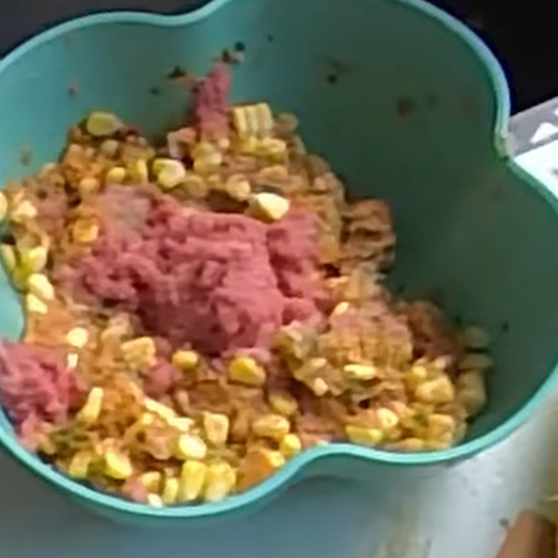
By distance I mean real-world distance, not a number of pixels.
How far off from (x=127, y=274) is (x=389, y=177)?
5.98 inches

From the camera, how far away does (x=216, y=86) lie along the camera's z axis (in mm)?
533

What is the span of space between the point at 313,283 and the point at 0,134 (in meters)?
0.157

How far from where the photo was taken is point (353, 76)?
548mm

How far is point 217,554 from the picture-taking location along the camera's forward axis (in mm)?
479

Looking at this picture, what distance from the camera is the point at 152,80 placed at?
0.531 m

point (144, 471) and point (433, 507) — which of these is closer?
point (144, 471)

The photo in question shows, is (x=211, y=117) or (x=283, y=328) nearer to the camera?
(x=283, y=328)

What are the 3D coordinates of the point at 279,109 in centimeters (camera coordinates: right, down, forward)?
(0.0, -8.2, 55.3)

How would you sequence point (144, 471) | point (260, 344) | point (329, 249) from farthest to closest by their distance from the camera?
point (329, 249)
point (260, 344)
point (144, 471)

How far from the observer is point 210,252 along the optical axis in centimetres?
47.8

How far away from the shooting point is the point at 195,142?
535 millimetres

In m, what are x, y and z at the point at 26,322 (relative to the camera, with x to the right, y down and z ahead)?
(-0.105, 0.018, 0.466)

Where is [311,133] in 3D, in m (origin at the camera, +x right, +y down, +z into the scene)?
(0.016, -0.073, 0.576)

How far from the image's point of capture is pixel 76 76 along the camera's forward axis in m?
0.525

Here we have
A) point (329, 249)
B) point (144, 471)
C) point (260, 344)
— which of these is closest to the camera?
point (144, 471)

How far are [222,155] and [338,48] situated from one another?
74mm

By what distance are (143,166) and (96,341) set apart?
94mm

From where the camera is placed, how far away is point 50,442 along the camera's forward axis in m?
0.436

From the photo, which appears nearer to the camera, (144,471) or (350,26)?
(144,471)

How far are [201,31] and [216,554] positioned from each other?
0.771 ft

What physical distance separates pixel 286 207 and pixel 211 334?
0.077 m

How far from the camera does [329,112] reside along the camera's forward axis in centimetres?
56.6
